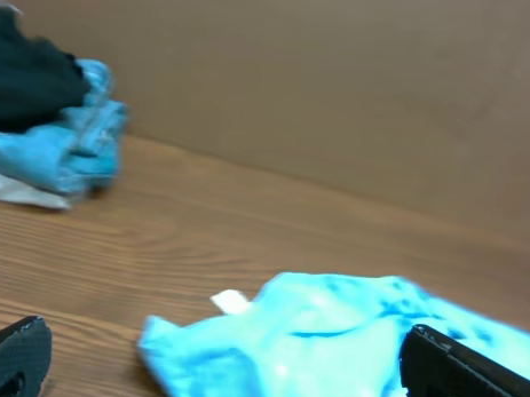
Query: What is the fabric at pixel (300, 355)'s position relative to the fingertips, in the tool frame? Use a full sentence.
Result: Along the gripper's own axes, the fabric at pixel (300, 355) is offset from the fingertips by 5.8cm to the right, 16.6cm down and 14.5cm forward.
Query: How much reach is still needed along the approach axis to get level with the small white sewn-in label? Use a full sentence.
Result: Looking down the gripper's axis, the fingertips are behind the small white sewn-in label by 19.8cm.
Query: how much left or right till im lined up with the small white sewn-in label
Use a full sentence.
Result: Taken left-right from the claw, the small white sewn-in label is located 0.3cm to the right.
